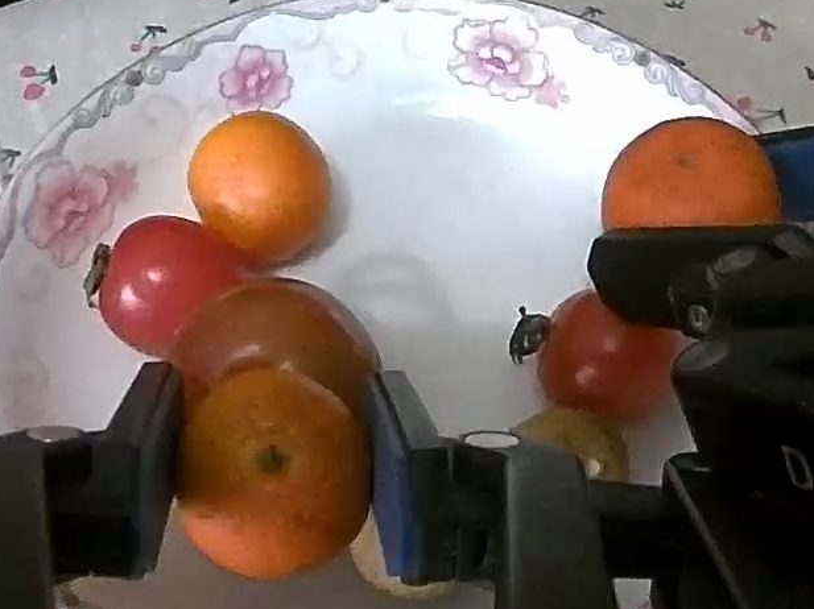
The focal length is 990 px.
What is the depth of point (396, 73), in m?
0.249
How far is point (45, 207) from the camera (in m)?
0.215
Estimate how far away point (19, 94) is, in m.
0.281
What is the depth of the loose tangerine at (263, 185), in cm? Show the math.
Physical size ~ 3.5 cm
Opposite edges: (202, 138), (325, 234)
Apparent size = sqrt((325 - 202)**2 + (234 - 138)**2) = 156 px
Depth = focal length * physical size / apparent size = 990 * 3.5 / 156 = 22.2 cm
